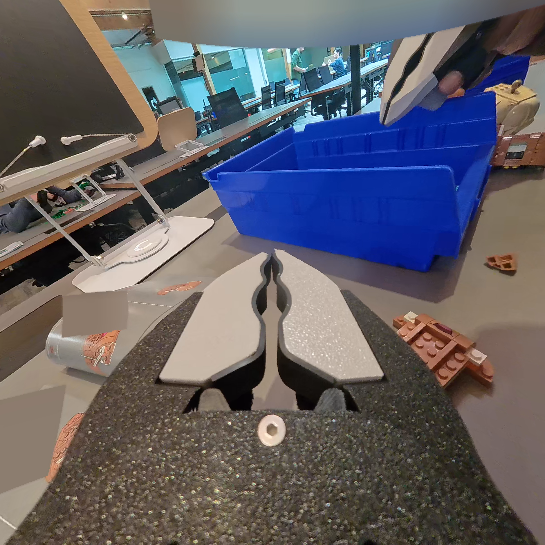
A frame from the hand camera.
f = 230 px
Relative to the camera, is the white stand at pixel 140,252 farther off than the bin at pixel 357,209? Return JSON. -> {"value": true}
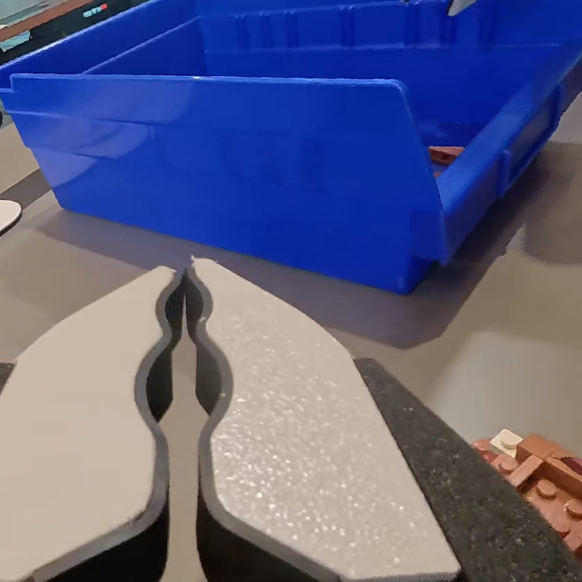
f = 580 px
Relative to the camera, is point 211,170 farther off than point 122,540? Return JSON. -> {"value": true}
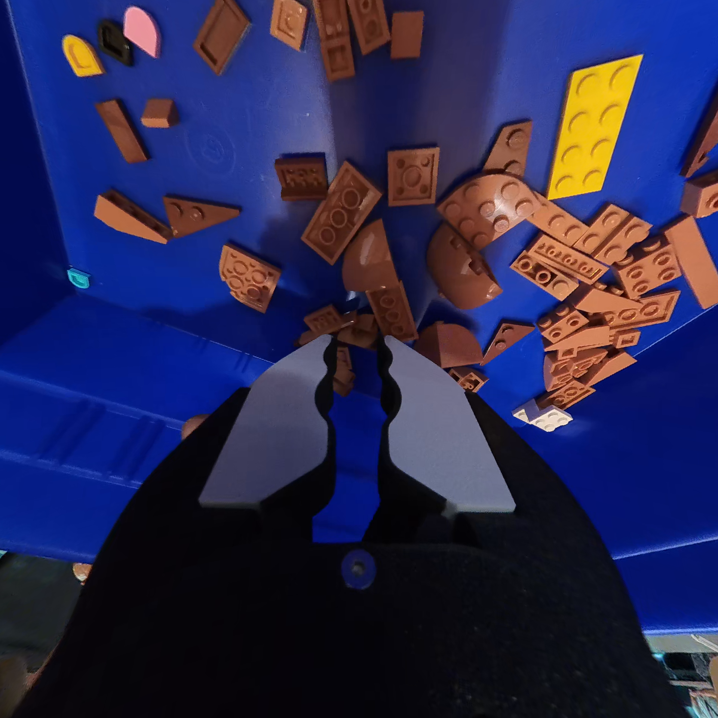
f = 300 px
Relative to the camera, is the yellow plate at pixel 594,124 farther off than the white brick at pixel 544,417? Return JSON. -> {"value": false}
